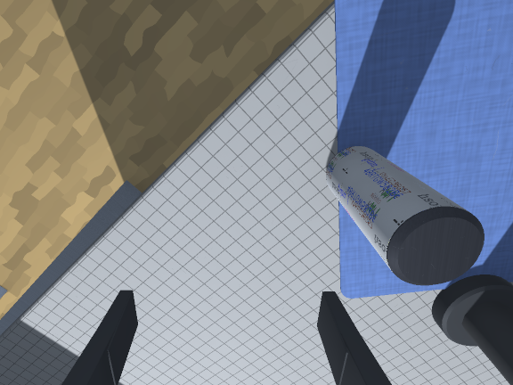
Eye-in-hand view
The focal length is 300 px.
The gripper-frame vertical offset from the gripper line to the can at (405, 217) comes out to 2 centimeters up.
To center pixel (38, 330) on the tool axis, the gripper moves 24 centimeters to the left and 22 centimeters down.
In the end effector's own frame, reaching pixel (352, 77) takes a move of 11 centimeters to the right, 8 centimeters up and 18 centimeters forward.
Relative to my fingers, the can at (405, 217) is on my right.
Ignoring sideways offset, the can at (405, 217) is ahead of the fingertips along the approach axis by 5 centimeters.
